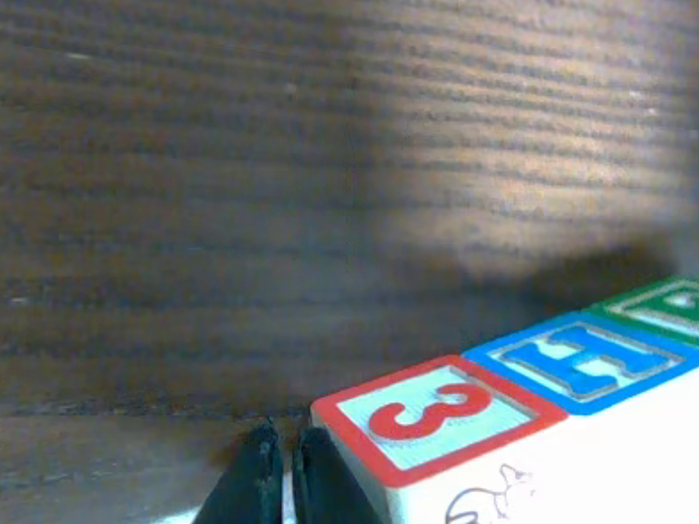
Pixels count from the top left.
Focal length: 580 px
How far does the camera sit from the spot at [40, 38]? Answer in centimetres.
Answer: 7.2 centimetres
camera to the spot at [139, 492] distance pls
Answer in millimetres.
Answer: 89 millimetres
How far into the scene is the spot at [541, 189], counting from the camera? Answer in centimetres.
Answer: 11.5 centimetres
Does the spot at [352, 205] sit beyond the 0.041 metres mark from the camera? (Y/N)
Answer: Y
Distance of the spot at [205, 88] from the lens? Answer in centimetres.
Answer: 8.3 centimetres
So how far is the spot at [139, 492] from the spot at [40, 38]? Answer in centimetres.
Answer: 6.9 centimetres
